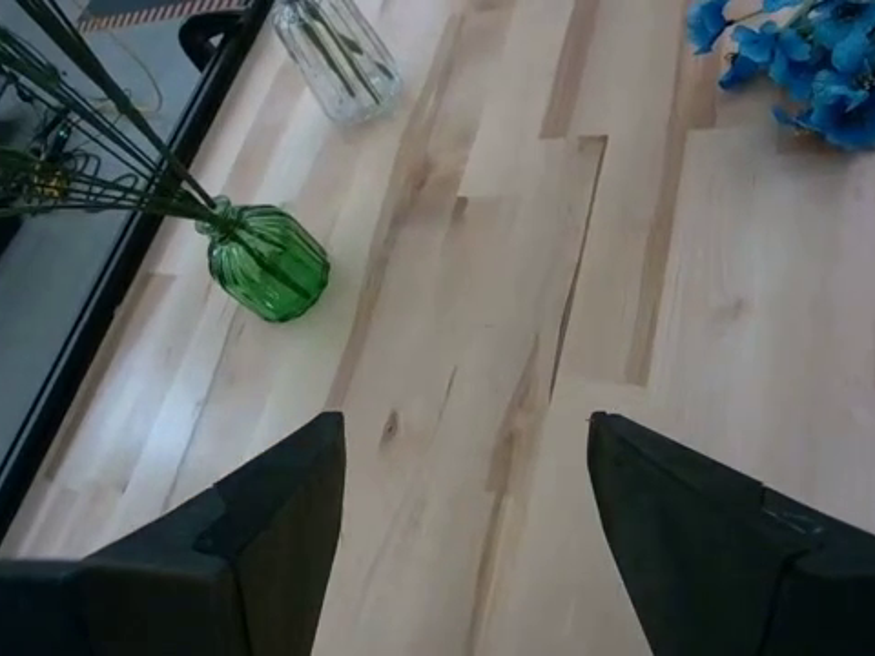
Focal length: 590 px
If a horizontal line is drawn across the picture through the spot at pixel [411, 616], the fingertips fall above it.
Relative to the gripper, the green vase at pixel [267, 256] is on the left.
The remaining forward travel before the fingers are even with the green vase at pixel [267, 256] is 259 millimeters.
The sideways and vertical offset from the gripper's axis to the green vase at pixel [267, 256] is 102 millimeters left and 24 millimeters down.
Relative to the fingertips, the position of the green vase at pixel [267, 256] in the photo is higher.
